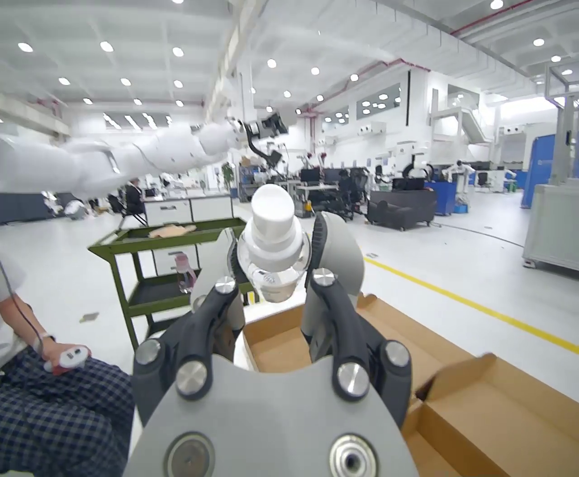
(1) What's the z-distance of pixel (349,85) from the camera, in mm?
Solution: ~5821 mm
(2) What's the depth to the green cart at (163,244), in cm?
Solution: ~99.5 cm
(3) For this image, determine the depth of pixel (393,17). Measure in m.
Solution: ~2.635 m
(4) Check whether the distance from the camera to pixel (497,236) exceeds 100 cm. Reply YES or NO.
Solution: YES
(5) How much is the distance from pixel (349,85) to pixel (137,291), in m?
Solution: ~6.906 m
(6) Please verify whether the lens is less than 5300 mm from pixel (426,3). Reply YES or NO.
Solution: YES
